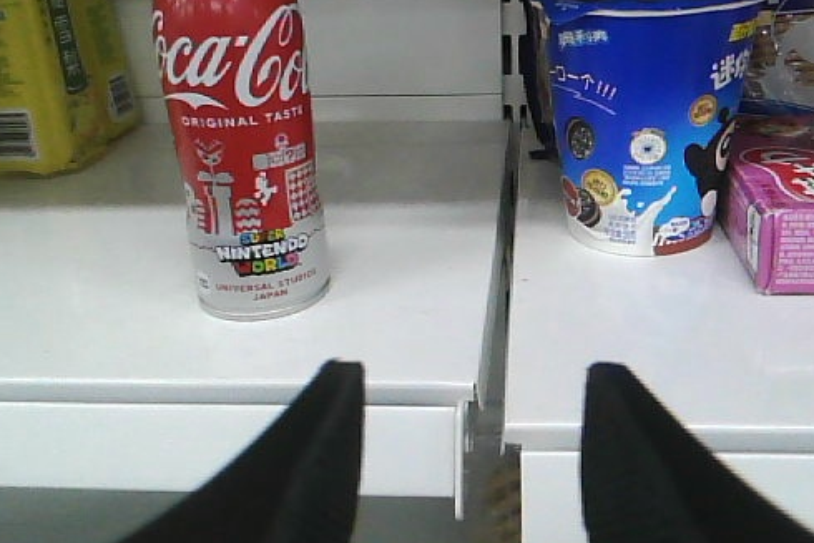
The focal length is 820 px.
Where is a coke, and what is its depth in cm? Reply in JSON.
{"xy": [230, 34], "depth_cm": 27.5}
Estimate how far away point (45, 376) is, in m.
0.28
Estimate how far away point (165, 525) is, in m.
0.07
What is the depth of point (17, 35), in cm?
46.1
